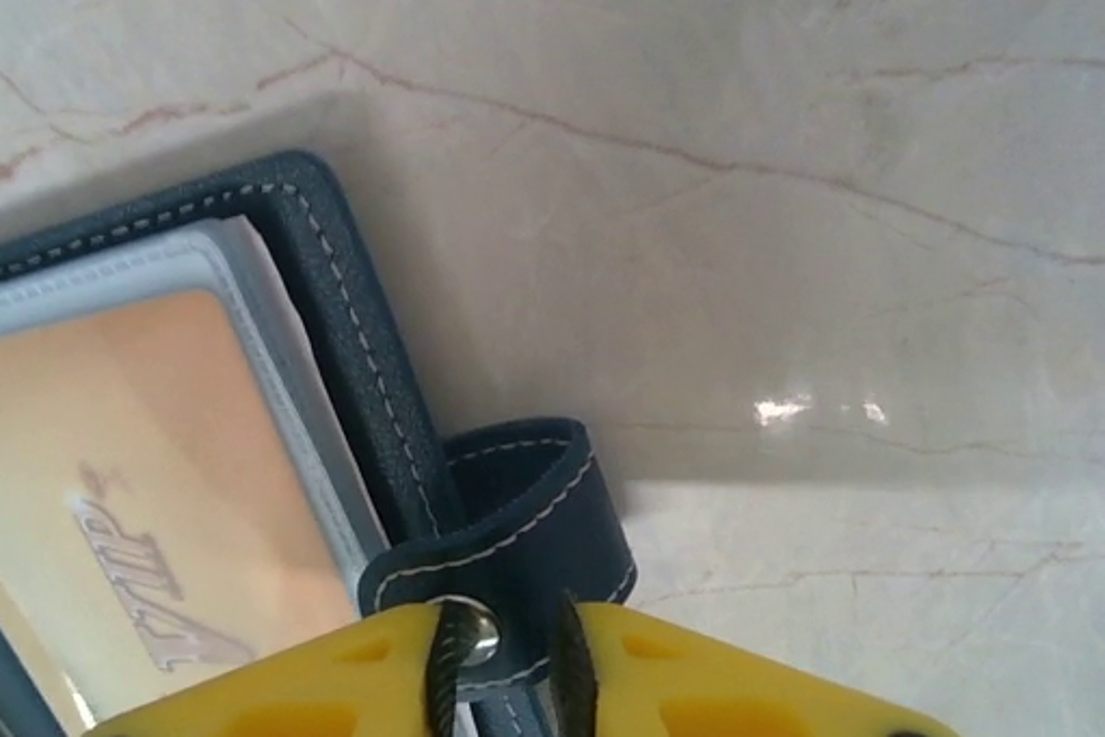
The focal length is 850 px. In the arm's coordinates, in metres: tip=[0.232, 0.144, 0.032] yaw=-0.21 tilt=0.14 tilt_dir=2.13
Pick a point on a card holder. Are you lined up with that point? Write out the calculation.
Card holder: pixel (496, 517)
Where the gripper would land: (508, 638)
Error right in the image ≈ -0.002 m
Error up in the image ≈ 0.013 m
Image right, in the arm's axes = (cos(yaw), sin(yaw)) = (cos(-0.21), sin(-0.21)) = (0.978, -0.208)
Image up, in the arm's axes = (-sin(yaw), cos(yaw)) = (0.208, 0.978)
Move = error right · image right + error up · image up = -0.002 · (0.978, -0.208) + 0.013 · (0.208, 0.978) = (0.001, 0.013) m
New position = tip + move = (0.232, 0.144) + (0.001, 0.013) = (0.233, 0.157) m
Distance to move = √(0.001² + 0.013²) = 0.013 m
Lined up (within 0.02 m)? 0.013 < 0.02, so yes
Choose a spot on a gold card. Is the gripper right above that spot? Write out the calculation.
Gold card: pixel (98, 463)
Where the gripper would land: (508, 638)
Error right in the image ≈ -0.051 m
Error up in the image ≈ 0.014 m
Image right, in the arm's axes = (cos(yaw), sin(yaw)) = (cos(-0.21), sin(-0.21)) = (0.978, -0.208)
Image up, in the arm's axes = (-sin(yaw), cos(yaw)) = (0.208, 0.978)
Move = error right · image right + error up · image up = -0.051 · (0.978, -0.208) + 0.014 · (0.208, 0.978) = (-0.047, 0.024) m
New position = tip + move = (0.232, 0.144) + (-0.047, 0.024) = (0.185, 0.168) m
Distance to move = √((-0.047)² + 0.024²) = 0.053 m
Lined up (within 0.02 m)? 0.053 ≥ 0.02, so no
